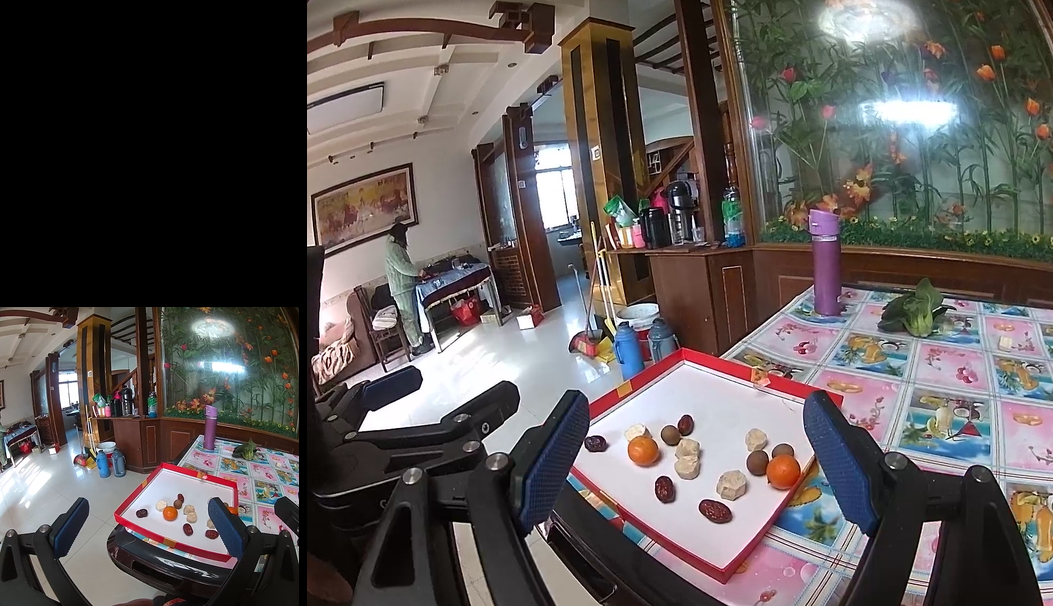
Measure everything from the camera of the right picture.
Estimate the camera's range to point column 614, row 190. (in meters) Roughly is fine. about 2.1 metres
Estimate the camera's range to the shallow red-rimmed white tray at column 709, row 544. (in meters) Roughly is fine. about 0.2 metres
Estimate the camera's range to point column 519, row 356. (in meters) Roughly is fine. about 2.5 metres
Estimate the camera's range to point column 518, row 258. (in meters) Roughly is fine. about 3.6 metres
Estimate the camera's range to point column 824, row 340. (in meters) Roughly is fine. about 0.6 metres
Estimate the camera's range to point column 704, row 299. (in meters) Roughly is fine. about 1.8 metres
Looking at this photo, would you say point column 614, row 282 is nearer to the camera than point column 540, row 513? no
